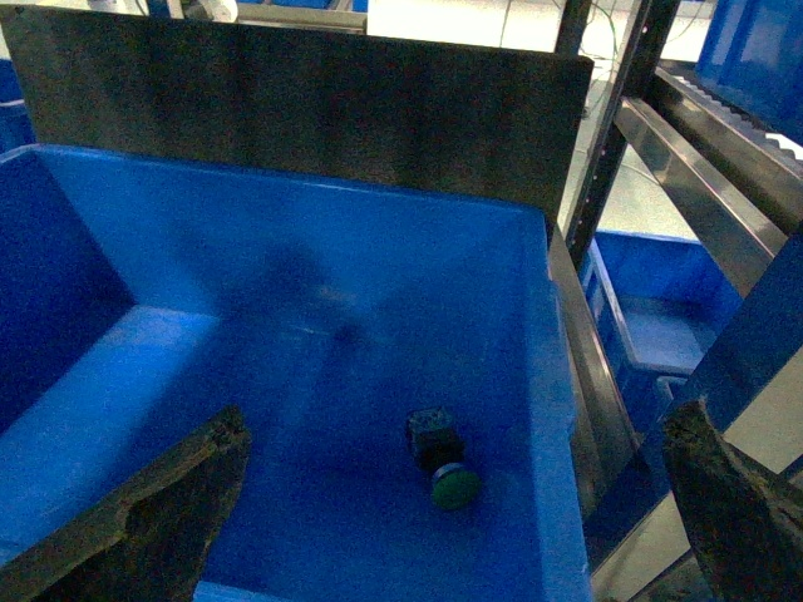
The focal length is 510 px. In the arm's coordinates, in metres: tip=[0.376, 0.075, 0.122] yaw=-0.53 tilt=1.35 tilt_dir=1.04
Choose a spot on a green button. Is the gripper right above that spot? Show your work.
Green button: pixel (454, 483)
Spot straight below the gripper: below the picture
Offset right in the picture ≈ 0.026 m
Offset up in the picture ≈ 0.120 m
Picture right, in the arm's axes = (cos(yaw), sin(yaw)) = (cos(-0.53), sin(-0.53)) = (0.863, -0.506)
Picture up, in the arm's axes = (-sin(yaw), cos(yaw)) = (0.506, 0.863)
Move = offset right × picture right + offset up × picture up = 0.026 × (0.863, -0.506) + 0.120 × (0.506, 0.863) = (0.083, 0.090) m
Target = tip + move = (0.376, 0.075) + (0.083, 0.090) = (0.459, 0.165) m
Length of the move = √(0.083² + 0.090²) = 0.122 m
Lined up (within 0.02 m)? 0.122 ≥ 0.02, so no
